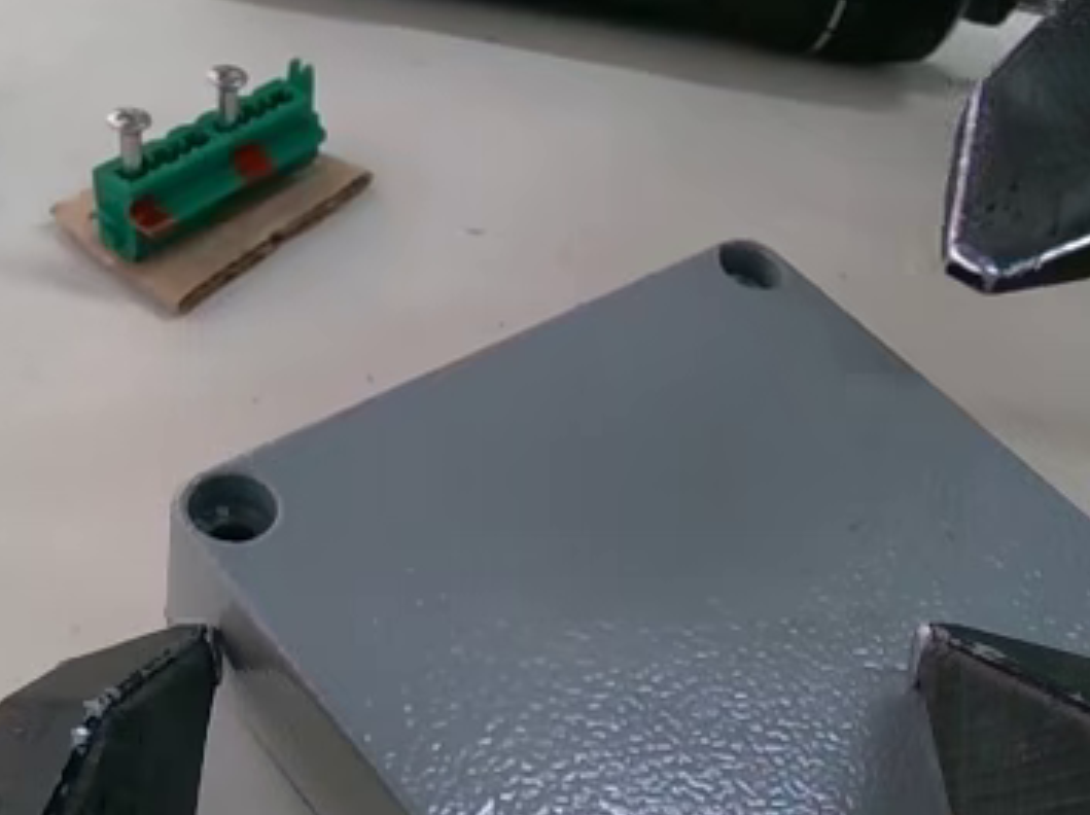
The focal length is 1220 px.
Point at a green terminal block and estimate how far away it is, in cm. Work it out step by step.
Position in the image: (192, 171)
Edge pixels: (191, 125), (234, 203)
Size in pixels = sqrt((234 - 191)**2 + (203 - 125)**2) = 89 px
Physical size ~ 1.5 cm
Distance = focal length * physical size / size in pixels = 1220 * 1.5 / 89 = 20.6 cm
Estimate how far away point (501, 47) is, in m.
0.26
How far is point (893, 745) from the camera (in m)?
0.10
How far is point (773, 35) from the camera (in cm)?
26.6
